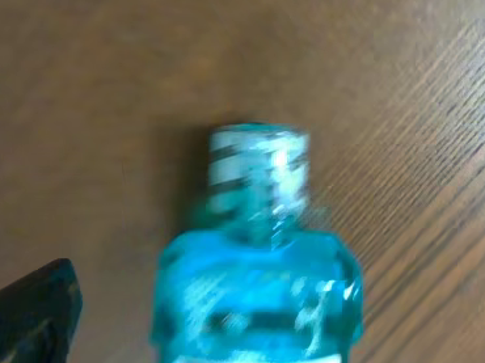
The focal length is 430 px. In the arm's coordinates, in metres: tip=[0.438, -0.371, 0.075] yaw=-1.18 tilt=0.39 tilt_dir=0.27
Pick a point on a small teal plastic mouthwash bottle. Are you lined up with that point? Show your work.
Small teal plastic mouthwash bottle: pixel (258, 281)
Going straight down, the gripper lands at: (281, 222)
Error right in the image ≈ -0.008 m
Error up in the image ≈ -0.018 m
Image right, in the arm's axes = (cos(yaw), sin(yaw)) = (cos(-1.18), sin(-1.18)) = (0.381, -0.925)
Image up, in the arm's axes = (-sin(yaw), cos(yaw)) = (0.925, 0.381)
Move = error right × image right + error up × image up = -0.008 × (0.381, -0.925) + (-0.018) × (0.925, 0.381) = (-0.020, 0.001) m
New position = tip + move = (0.438, -0.371) + (-0.020, 0.001) = (0.418, -0.370) m
Length of the move = √((-0.020)² + 0.001²) = 0.02002 m
Lined up (within 0.02 m)? 0.02002 ≥ 0.02, so no
